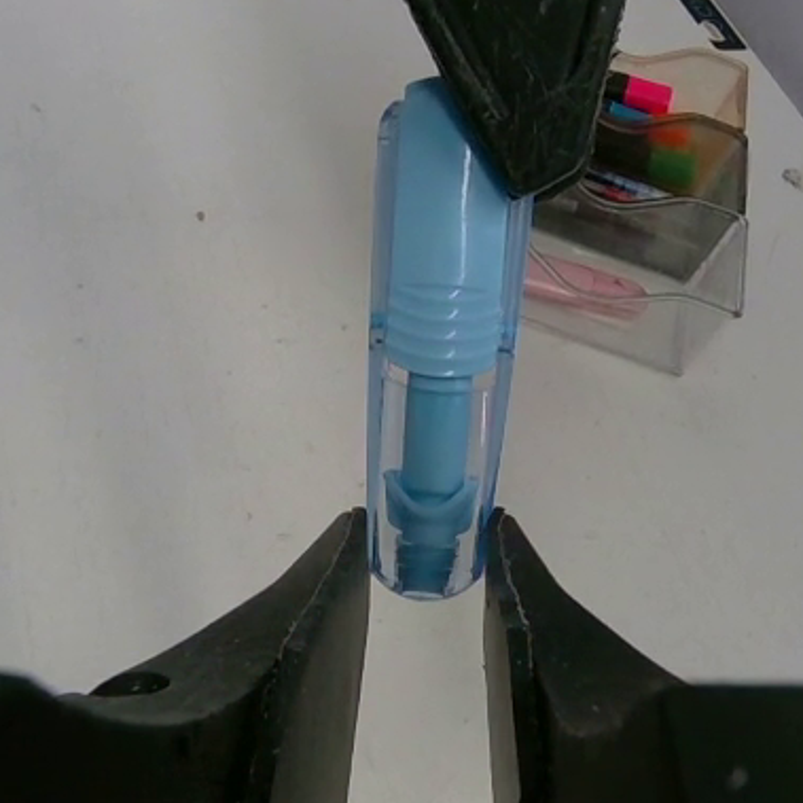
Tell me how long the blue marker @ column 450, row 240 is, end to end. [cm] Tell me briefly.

About 8 cm, I think.

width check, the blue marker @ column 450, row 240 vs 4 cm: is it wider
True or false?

False.

